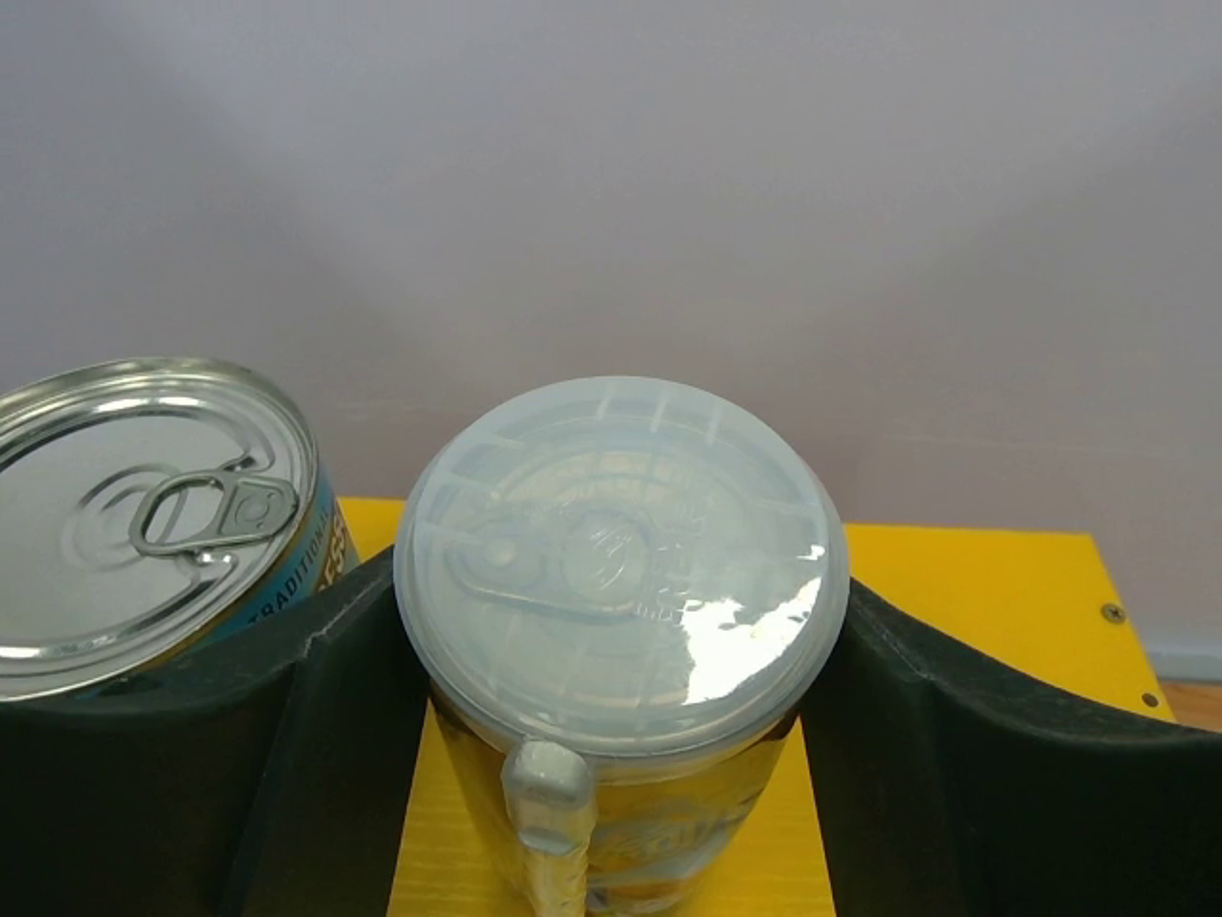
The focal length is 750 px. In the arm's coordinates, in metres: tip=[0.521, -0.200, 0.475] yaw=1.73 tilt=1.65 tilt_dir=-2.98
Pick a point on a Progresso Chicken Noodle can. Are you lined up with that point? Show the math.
Progresso Chicken Noodle can: pixel (172, 516)
Where the gripper would land if lowered straight down: (619, 558)
Error right in the picture ≈ -0.091 m
Error up in the picture ≈ 0.002 m
Picture right, in the arm's axes = (cos(yaw), sin(yaw)) = (cos(1.73), sin(1.73)) = (-0.159, 0.987)
Picture up, in the arm's axes = (-sin(yaw), cos(yaw)) = (-0.987, -0.159)
Move = error right * picture right + error up * picture up = -0.091 * (-0.159, 0.987) + 0.002 * (-0.987, -0.159) = (0.012, -0.090) m
New position = tip + move = (0.521, -0.200) + (0.012, -0.090) = (0.533, -0.290) m
Distance to move = sqrt(0.012^2 + (-0.090)^2) = 0.091 m
Lined up (within 0.02 m)? 0.091 >= 0.02, so no
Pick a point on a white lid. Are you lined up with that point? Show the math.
White lid: pixel (621, 558)
Where the gripper would land if lowered straight down: (619, 558)
Error right in the picture ≈ -0.001 m
Error up in the picture ≈ -0.028 m
Picture right, in the arm's axes = (cos(yaw), sin(yaw)) = (cos(1.73), sin(1.73)) = (-0.159, 0.987)
Picture up, in the arm's axes = (-sin(yaw), cos(yaw)) = (-0.987, -0.159)
Move = error right * picture right + error up * picture up = -0.001 * (-0.159, 0.987) + (-0.028) * (-0.987, -0.159) = (0.028, 0.003) m
New position = tip + move = (0.521, -0.200) + (0.028, 0.003) = (0.549, -0.197) m
Distance to move = sqrt(0.028^2 + 0.003^2) = 0.028 m
Lined up (within 0.02 m)? 0.028 >= 0.02, so no
